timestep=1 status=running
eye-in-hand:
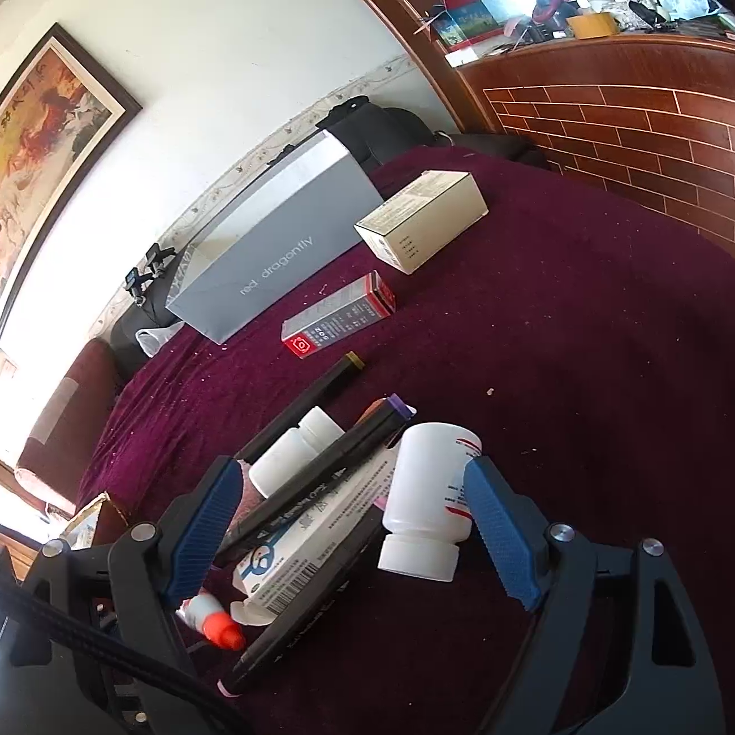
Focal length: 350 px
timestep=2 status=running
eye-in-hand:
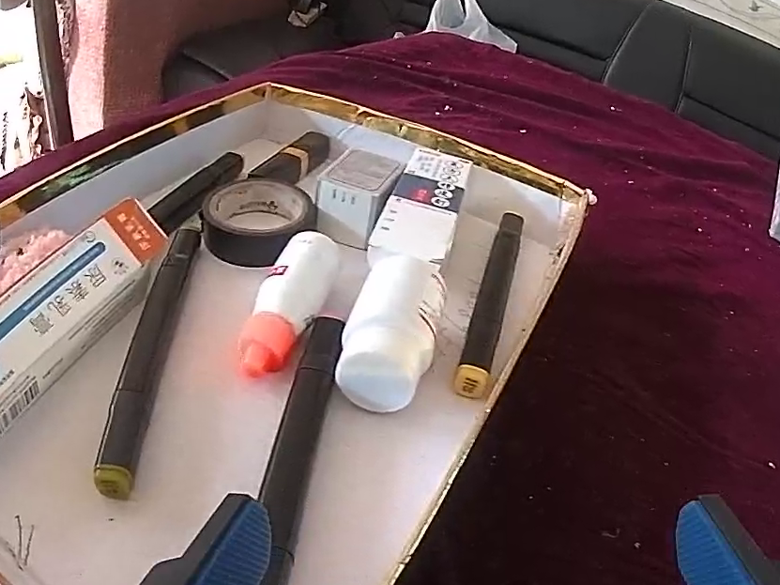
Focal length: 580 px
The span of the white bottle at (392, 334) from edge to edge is 34 mm.
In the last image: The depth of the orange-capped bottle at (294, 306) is 220 mm.
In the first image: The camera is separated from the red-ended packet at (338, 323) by 274 mm.
